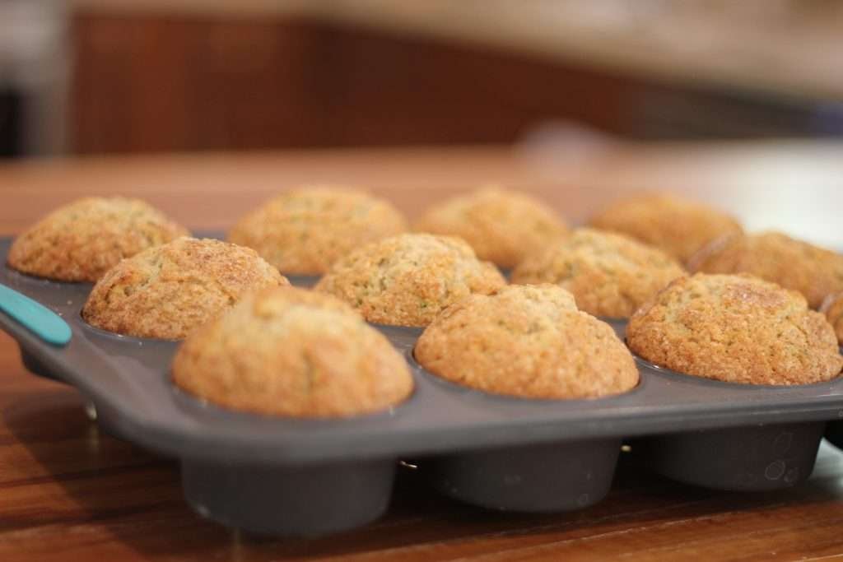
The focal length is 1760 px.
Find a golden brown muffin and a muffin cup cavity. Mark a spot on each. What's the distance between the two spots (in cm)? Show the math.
Golden brown muffin: at (292, 358), depth ≈ 51.3 cm
Muffin cup cavity: at (289, 495), depth ≈ 51.7 cm
Difference in the image plane ≈ 4.1 cm
Depth difference = 51.7 - 51.3 = 0.4 cm
Total distance = √(difference in the image plane² + depth difference²) = √(4.1² + 0.4²) = 4.1 cm
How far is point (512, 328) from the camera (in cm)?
56.7
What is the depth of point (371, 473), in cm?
52.7
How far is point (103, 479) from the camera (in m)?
0.577
